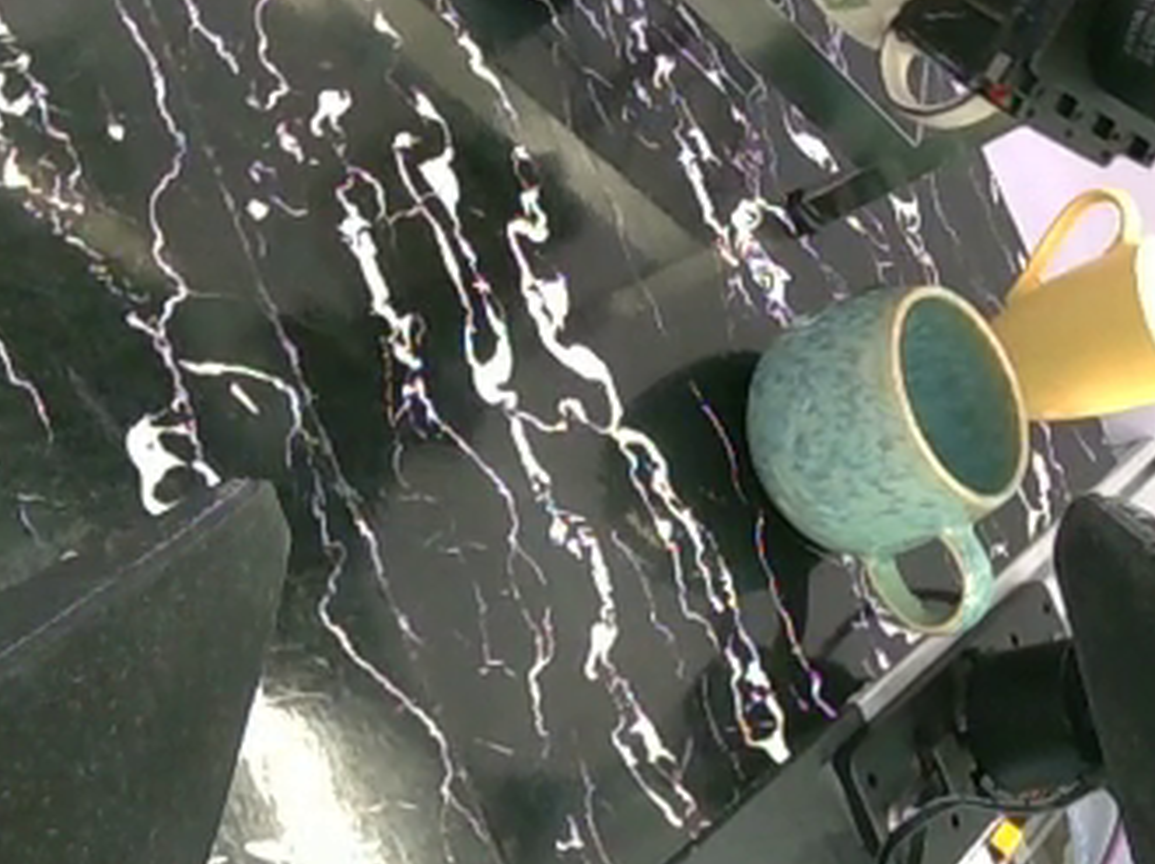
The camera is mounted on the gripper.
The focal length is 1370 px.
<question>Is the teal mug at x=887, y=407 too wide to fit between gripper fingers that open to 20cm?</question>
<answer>No</answer>
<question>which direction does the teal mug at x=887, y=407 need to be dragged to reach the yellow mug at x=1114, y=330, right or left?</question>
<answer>Right</answer>
